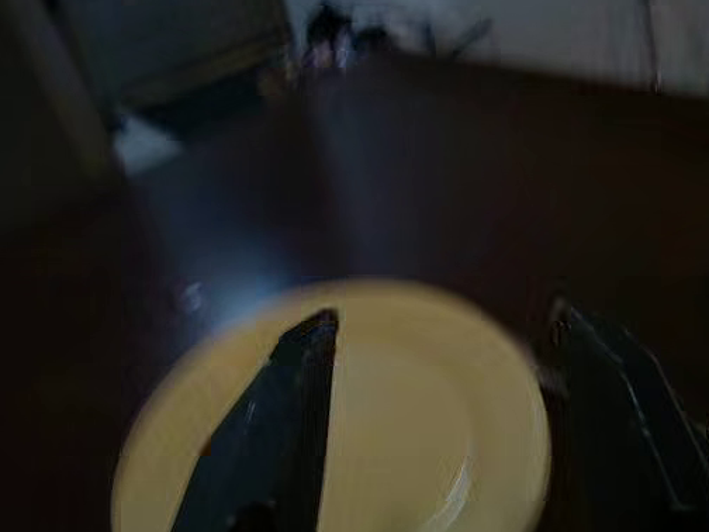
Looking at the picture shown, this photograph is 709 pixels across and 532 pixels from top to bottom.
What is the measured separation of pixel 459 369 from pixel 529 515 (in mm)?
84

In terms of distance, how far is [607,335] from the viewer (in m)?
0.089

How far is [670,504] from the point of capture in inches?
2.52

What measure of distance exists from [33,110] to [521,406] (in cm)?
98.1

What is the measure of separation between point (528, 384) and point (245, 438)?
0.704 feet

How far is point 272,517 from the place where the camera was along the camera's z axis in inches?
2.66

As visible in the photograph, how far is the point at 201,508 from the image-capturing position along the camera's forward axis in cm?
6.8

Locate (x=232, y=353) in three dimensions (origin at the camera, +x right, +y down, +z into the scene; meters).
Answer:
(-0.068, 0.049, 0.328)

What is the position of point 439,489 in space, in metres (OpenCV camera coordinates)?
(0.037, 0.096, 0.246)

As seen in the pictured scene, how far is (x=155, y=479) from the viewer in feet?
0.887

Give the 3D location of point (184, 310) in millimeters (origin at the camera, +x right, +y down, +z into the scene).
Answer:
(-119, 31, 413)

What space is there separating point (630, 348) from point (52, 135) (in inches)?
42.01

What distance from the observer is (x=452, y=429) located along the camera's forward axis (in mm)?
265

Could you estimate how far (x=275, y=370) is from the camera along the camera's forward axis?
0.086 meters

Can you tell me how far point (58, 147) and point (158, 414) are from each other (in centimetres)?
83.7

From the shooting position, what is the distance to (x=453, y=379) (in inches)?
11.27

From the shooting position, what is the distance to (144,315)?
418 mm

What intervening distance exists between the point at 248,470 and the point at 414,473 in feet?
0.657
